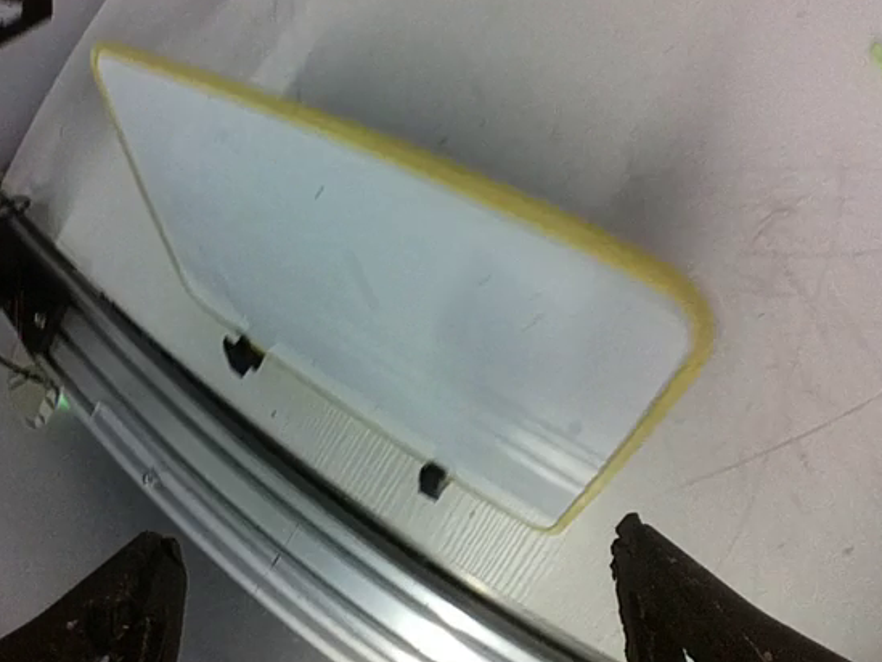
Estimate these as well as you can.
gripper has to go left to reach the yellow-rimmed whiteboard at 506,339? Answer in JSON.

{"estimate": false}

Along the tool's pointing axis, how far past the tip is the yellow-rimmed whiteboard at 506,339, in cm? Answer in JSON.

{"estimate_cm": 9.6}

